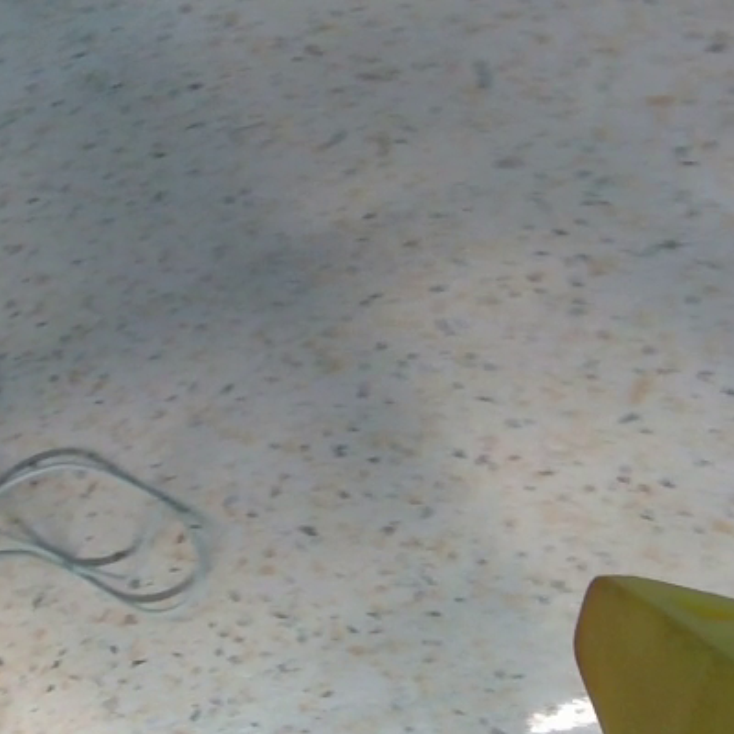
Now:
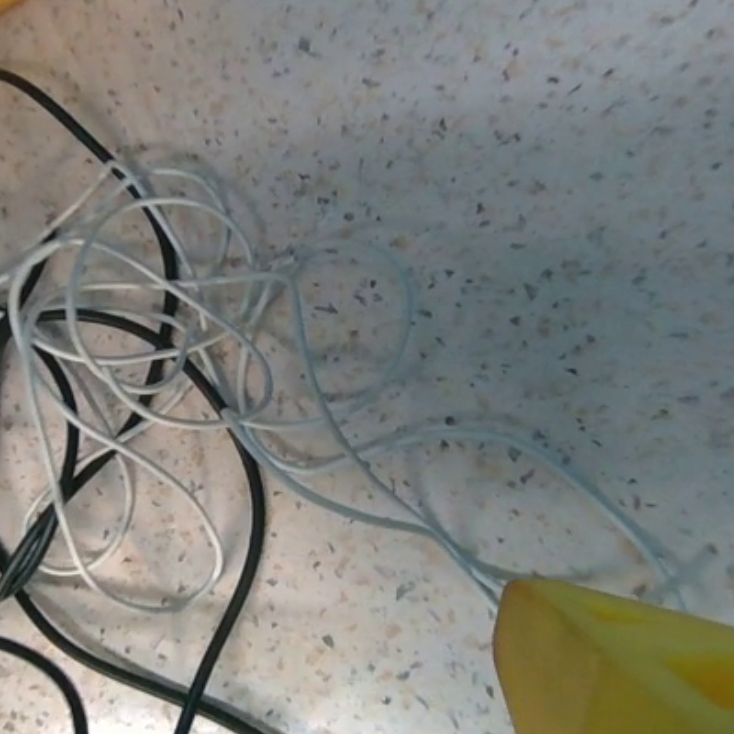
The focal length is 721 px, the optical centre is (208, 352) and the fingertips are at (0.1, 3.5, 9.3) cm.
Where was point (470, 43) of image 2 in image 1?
out of view
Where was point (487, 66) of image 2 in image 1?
out of view
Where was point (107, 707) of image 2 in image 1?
out of view
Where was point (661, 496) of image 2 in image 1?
[176, 470]
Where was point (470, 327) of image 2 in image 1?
[27, 392]
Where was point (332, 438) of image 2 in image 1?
out of view
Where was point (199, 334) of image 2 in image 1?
out of view
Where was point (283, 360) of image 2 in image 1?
out of view
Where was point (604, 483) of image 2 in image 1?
[141, 472]
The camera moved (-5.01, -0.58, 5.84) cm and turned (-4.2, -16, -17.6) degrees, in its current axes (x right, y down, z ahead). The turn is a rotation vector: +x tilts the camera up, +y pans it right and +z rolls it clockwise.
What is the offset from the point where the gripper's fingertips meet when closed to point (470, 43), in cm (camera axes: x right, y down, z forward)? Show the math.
Same point in image 1: out of view, so can't triangulate
Depth by eye ≈ 16.4 cm
Right of the camera = (x - centre x) × depth / focal length = (470 - 208) × 16.4 / 721 = 6.0 cm
Down from the camera = (y - centre y) × depth / focal length = (43 - 352) × 16.4 / 721 = -7.0 cm
From the fingertips = (right, down, depth) - fingertips = (6.0, -7.0, 16.4) - (0.1, 3.5, 9.3) = (5.9, -10.5, 7.1) cm
Would the fingertips close on that exact spot? no
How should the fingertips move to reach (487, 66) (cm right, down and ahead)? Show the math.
Same point in image 1: out of view, so can't triangulate
Depth by eye ≈ 16.2 cm
Right of the camera = (x - centre x) × depth / focal length = (487 - 208) × 16.2 / 721 = 6.3 cm
Down from the camera = (y - centre y) × depth / focal length = (66 - 352) × 16.2 / 721 = -6.4 cm
From the fingertips = (right, down, depth) - fingertips = (6.3, -6.4, 16.2) - (0.1, 3.5, 9.3) = (6.2, -9.9, 6.9) cm
Would the fingertips close on that exact spot? no
